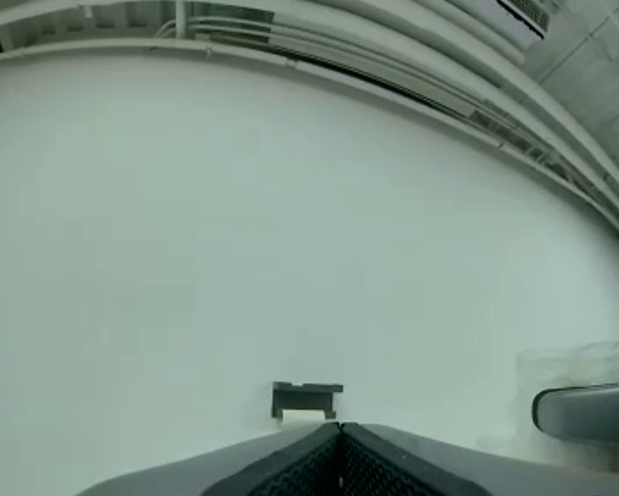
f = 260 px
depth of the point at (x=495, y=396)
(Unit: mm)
It's 810 millimetres away.
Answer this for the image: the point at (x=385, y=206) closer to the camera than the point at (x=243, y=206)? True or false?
false
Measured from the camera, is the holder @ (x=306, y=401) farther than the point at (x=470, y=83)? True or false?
false
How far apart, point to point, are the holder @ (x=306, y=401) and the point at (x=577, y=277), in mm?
Estimated: 2071 millimetres.
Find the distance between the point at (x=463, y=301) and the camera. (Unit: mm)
971 millimetres from the camera.
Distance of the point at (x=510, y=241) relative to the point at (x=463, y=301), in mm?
Just about 613 millimetres.
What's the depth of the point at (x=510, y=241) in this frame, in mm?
1246 millimetres, roughly.
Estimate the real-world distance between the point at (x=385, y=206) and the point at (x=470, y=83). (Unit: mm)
About 936 millimetres.
